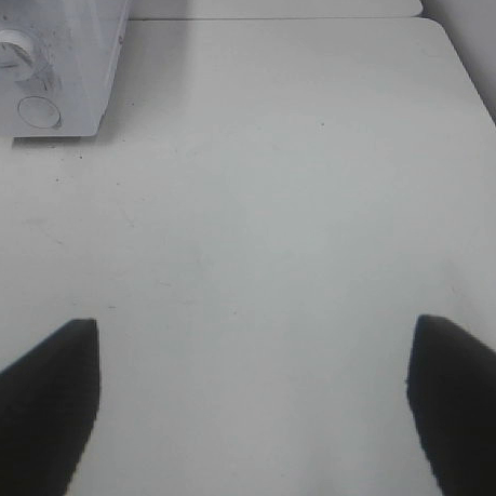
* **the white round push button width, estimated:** 3.6 centimetres
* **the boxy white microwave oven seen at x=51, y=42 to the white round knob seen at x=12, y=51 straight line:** 3.1 centimetres
